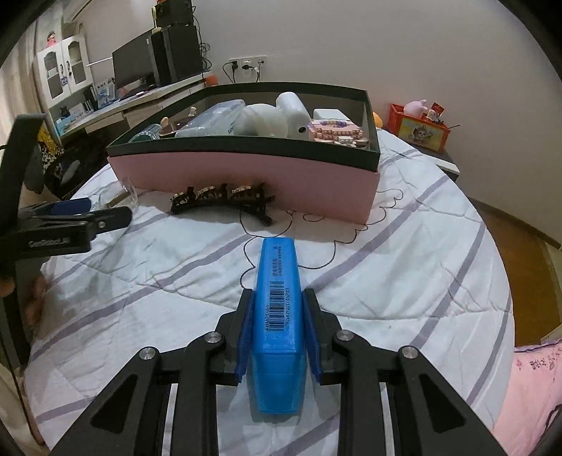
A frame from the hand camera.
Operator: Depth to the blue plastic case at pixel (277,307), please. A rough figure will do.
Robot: roughly 99mm
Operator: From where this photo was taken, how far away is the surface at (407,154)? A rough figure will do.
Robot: roughly 234mm
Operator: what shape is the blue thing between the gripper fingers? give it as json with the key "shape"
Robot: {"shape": "rectangular"}
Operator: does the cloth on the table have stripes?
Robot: yes, the cloth has grey stripes on it.
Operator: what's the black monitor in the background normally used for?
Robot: it's used for showing what's on a computer.
